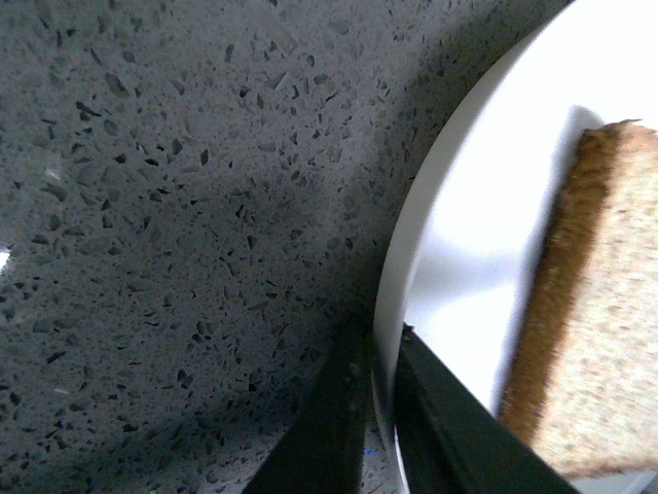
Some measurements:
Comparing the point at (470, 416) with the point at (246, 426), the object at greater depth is the point at (246, 426).
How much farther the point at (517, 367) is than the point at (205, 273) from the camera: 4.9 centimetres.
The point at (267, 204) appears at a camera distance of 8.1 centimetres.
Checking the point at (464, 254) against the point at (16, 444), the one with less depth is the point at (16, 444).
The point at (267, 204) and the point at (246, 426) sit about 4.9 centimetres from each other.
